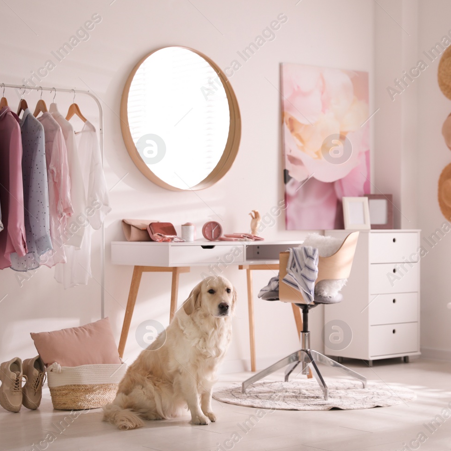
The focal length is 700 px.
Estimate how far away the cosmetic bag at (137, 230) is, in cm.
436.7
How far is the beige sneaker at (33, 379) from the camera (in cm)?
372.1
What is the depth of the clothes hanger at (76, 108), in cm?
403.5
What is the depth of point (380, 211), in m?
5.47
